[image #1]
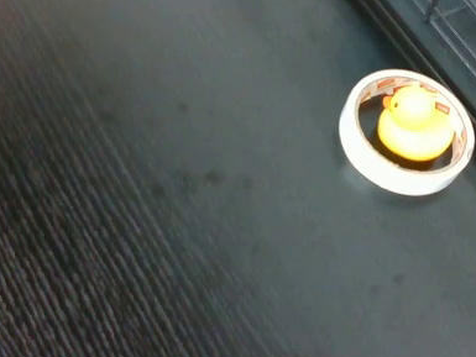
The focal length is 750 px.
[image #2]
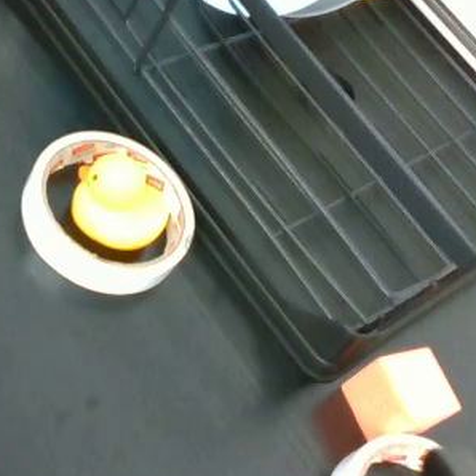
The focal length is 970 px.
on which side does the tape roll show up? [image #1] Right.
